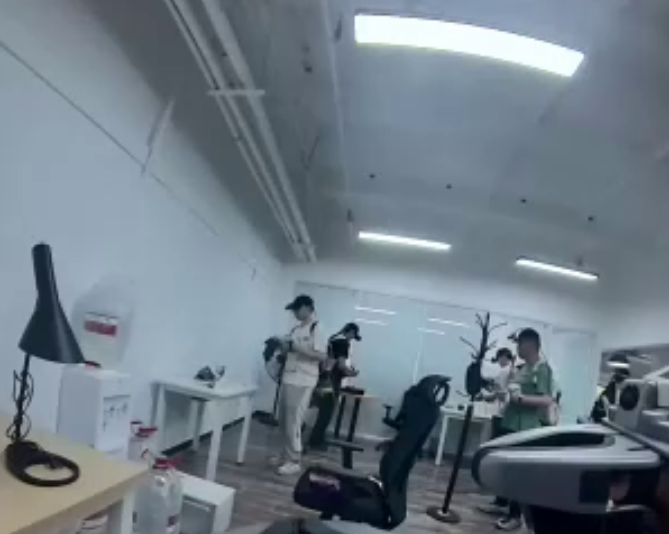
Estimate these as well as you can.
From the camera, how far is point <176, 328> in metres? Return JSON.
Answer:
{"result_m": 2.56}
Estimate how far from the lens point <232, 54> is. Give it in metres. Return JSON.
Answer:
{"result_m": 1.88}
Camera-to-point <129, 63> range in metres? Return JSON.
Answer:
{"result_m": 1.76}
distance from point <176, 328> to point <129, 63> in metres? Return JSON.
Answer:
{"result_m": 1.95}
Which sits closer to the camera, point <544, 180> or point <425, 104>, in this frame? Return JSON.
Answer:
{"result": "point <425, 104>"}
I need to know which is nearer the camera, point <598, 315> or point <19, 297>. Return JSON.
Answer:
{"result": "point <19, 297>"}
